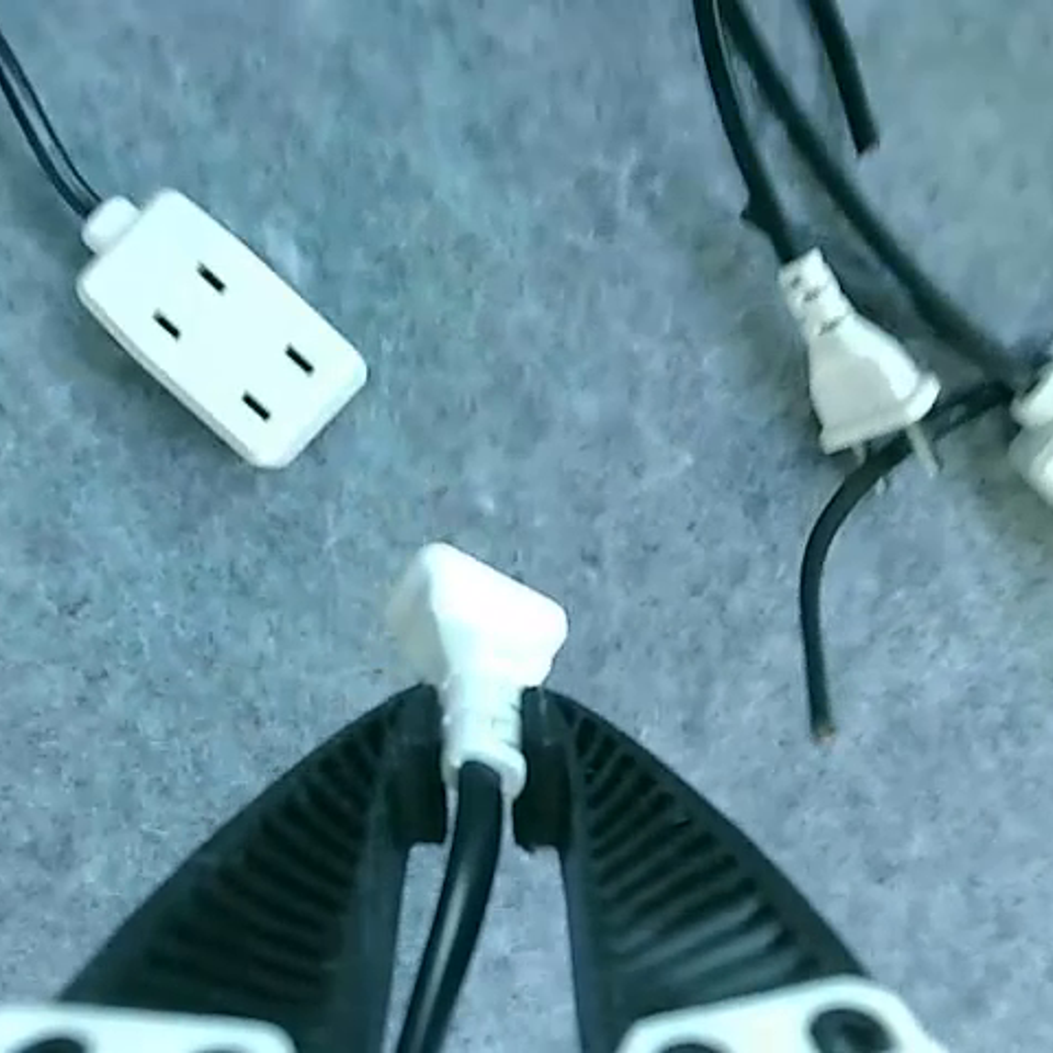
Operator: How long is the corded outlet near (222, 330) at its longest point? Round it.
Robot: 6 centimetres
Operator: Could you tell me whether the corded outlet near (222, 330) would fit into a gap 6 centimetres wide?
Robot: Yes
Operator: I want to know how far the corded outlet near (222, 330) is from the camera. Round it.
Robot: 18 centimetres
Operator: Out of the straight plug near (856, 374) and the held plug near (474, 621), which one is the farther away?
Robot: The straight plug
